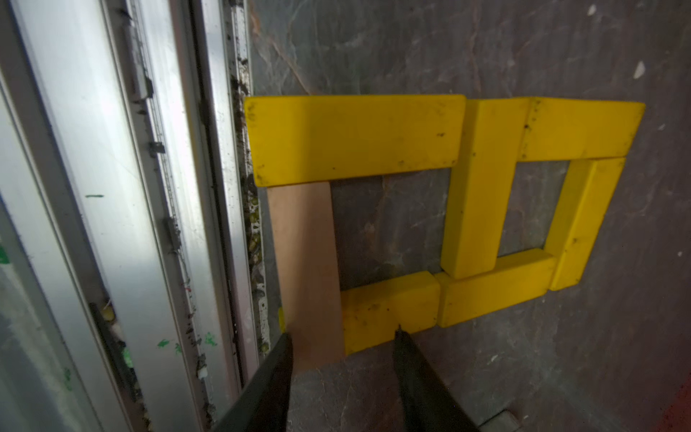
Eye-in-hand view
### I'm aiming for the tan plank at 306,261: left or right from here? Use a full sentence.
Relative to the gripper, the tan plank at 306,261 is on the left.

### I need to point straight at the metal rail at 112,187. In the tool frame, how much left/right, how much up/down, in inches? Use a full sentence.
The sideways and vertical offset from the gripper's axis to the metal rail at 112,187 is 3.4 inches left and 2.2 inches up.

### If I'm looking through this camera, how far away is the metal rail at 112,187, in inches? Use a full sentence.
From the viewpoint of this photo, the metal rail at 112,187 is 3.5 inches away.

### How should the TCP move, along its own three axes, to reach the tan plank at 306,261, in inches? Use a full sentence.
Measured from the fingertips in gripper coordinates, the tan plank at 306,261 lies 0.6 inches left, 0.9 inches up and 0.9 inches forward.

